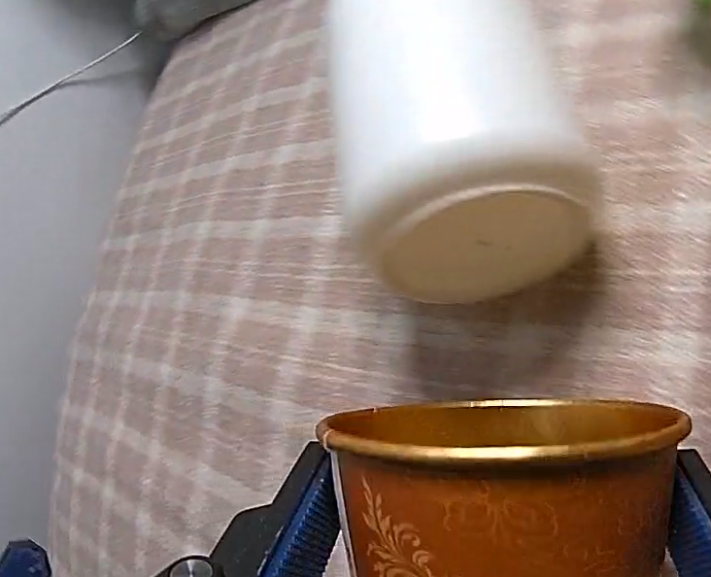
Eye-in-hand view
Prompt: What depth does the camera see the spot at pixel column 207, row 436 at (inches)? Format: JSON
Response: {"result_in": 10.3}

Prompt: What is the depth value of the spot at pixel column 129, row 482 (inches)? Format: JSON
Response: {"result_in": 11.8}

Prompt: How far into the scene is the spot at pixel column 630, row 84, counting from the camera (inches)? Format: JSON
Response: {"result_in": 6.9}

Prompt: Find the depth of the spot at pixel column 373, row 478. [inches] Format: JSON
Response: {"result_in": 3.4}

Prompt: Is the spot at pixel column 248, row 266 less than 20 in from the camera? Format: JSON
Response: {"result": true}

